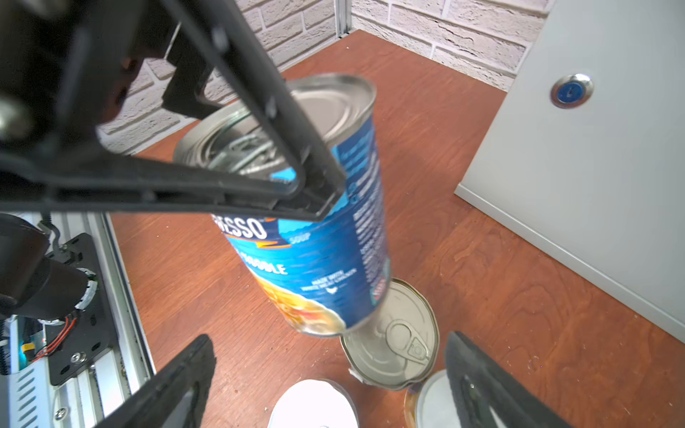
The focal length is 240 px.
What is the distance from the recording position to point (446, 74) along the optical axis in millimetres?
521

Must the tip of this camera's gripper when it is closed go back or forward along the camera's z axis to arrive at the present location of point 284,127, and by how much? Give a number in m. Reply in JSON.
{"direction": "back", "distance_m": 0.032}

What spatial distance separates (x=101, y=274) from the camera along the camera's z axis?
34.8 cm

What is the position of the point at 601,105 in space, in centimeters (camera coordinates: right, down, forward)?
(21.8, -7.7, 19.1)

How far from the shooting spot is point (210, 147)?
0.321 feet

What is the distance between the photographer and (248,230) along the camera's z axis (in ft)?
0.281

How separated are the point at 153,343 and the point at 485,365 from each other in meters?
0.365

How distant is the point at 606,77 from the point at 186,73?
28.9 cm

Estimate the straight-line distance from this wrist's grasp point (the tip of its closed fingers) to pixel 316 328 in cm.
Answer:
2.9

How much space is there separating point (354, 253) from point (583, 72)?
23.9 cm

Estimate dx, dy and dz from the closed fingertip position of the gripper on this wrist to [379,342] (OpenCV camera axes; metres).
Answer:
(0.039, 0.043, 0.085)

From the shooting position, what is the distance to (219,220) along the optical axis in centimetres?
8.9

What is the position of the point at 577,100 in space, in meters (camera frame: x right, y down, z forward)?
(0.207, -0.084, 0.199)

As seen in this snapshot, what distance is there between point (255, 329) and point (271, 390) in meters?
0.063

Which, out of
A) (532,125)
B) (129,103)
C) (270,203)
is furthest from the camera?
(129,103)

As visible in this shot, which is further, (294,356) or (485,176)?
(485,176)

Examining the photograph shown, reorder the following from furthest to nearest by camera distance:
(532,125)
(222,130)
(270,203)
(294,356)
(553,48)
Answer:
(294,356)
(532,125)
(553,48)
(222,130)
(270,203)

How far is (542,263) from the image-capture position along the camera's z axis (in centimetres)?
29.8

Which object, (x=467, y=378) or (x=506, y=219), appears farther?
(x=506, y=219)

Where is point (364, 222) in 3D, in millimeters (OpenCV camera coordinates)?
(15, 5, 99)

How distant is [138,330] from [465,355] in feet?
1.253

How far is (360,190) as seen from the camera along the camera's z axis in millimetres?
91

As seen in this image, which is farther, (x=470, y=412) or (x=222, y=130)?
(x=222, y=130)

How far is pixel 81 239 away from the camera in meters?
0.374

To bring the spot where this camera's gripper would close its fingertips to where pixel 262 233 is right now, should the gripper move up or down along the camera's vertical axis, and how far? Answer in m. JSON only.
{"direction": "up", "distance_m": 0.042}

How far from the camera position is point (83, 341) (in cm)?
29.9

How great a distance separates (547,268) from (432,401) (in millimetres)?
228
